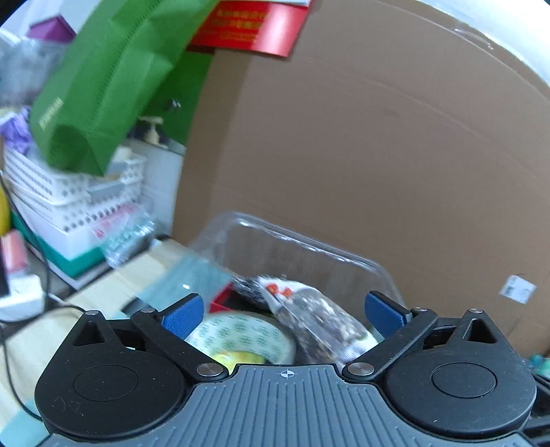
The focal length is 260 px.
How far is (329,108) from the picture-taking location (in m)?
0.303

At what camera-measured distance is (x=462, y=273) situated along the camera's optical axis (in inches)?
12.56

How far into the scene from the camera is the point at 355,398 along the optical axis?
0.049 metres

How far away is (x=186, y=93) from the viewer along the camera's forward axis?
35.8cm

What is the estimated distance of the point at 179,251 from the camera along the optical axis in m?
0.407

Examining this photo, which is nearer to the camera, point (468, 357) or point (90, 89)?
point (468, 357)

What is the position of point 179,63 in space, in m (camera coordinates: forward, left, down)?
(0.340, 0.178, -0.287)

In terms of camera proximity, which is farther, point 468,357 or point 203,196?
point 203,196

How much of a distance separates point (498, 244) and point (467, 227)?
0.071 m

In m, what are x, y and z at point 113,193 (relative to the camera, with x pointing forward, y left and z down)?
(0.348, 0.277, -0.063)

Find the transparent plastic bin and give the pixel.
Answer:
(308, 248)

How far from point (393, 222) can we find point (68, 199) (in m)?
0.447

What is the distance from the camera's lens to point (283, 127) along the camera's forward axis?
1.070 ft

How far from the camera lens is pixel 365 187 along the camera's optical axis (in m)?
0.323

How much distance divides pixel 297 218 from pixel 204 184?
0.155 metres

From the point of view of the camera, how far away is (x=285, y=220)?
0.366 meters

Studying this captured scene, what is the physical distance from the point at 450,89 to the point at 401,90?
0.073 meters

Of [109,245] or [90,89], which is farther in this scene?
[109,245]
